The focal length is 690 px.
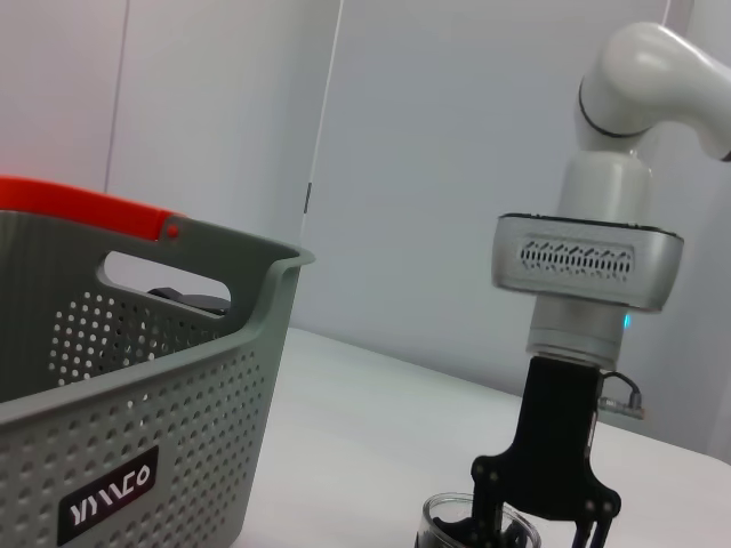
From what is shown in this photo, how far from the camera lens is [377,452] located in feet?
2.079

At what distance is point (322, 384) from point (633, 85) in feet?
1.571

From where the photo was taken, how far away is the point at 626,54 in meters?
0.420

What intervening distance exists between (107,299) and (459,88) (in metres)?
0.539

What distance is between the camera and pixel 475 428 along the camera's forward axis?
29.21 inches

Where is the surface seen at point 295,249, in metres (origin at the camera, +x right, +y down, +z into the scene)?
(-0.040, -0.019, 0.445)

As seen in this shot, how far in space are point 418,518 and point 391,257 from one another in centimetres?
45.0

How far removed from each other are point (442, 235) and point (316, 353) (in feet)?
0.733

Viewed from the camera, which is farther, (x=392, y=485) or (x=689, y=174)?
(x=689, y=174)

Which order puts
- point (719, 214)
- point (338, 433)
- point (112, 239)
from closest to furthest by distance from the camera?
point (112, 239), point (338, 433), point (719, 214)

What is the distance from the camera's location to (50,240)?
1.682 ft

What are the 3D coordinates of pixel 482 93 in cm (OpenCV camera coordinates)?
(15.4, -23.1, 86.6)

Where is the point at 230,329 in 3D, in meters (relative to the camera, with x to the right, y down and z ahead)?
(-0.089, 0.035, 0.482)

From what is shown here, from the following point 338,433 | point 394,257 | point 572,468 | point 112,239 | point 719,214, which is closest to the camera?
point 572,468

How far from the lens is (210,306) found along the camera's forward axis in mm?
543

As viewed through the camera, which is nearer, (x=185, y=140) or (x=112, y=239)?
(x=112, y=239)

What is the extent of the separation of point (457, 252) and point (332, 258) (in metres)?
0.173

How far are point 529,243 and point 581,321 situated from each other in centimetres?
5.5

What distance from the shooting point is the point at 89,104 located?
565 mm

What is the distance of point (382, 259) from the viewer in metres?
0.936

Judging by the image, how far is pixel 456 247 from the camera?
90.3 centimetres

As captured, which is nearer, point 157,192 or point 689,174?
point 157,192

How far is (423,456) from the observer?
0.648 m
